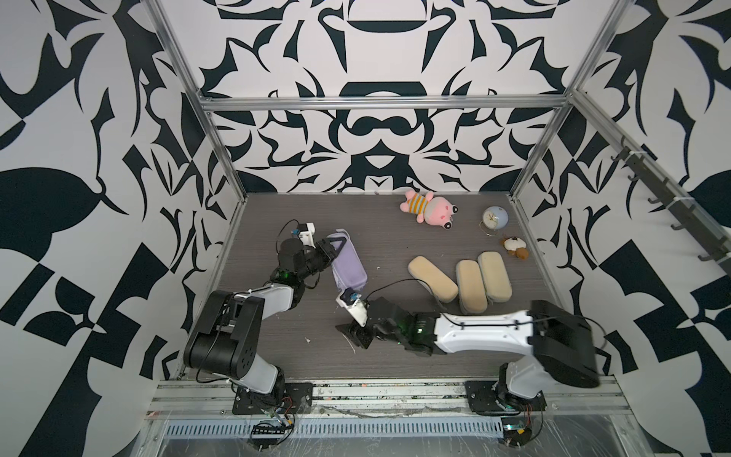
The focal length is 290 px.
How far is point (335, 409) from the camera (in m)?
0.740
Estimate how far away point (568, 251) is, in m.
0.954
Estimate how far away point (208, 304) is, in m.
0.486
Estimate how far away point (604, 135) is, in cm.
77.9
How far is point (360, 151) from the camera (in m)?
1.117
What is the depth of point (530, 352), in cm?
43.9
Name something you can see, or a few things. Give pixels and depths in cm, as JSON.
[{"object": "brown white plush toy", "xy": [515, 246], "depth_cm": 103.1}, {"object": "pink plush toy", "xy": [433, 210], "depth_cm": 109.4}, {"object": "blue alarm clock", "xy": [495, 218], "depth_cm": 105.1}]
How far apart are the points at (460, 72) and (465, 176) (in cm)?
43.4
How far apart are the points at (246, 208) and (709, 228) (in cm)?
131.9
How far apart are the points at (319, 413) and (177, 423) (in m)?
0.351
